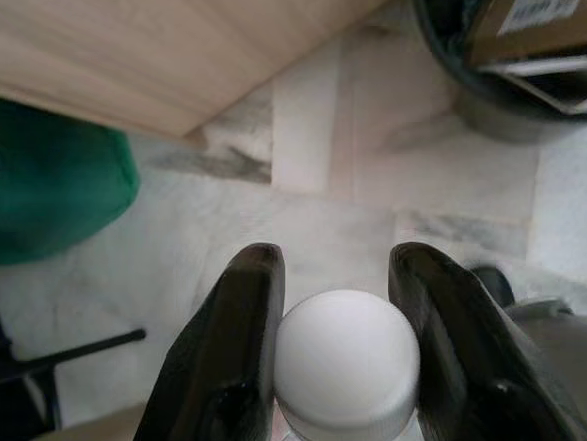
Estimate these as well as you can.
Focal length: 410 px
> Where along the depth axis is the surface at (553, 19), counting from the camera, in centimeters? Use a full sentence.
From the viewpoint of this photo, the surface at (553, 19) is 37.9 cm away.
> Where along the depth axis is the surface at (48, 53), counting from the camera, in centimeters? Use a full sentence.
From the viewpoint of this photo, the surface at (48, 53) is 43.4 cm away.
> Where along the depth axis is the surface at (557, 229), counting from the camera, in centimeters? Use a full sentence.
From the viewpoint of this photo, the surface at (557, 229) is 56.7 cm away.
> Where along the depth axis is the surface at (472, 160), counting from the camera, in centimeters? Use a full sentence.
From the viewpoint of this photo, the surface at (472, 160) is 61.2 cm away.
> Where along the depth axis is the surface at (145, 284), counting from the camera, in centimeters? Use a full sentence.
From the viewpoint of this photo, the surface at (145, 284) is 87.1 cm away.
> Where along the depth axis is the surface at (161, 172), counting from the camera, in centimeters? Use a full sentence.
From the viewpoint of this photo, the surface at (161, 172) is 85.2 cm away.
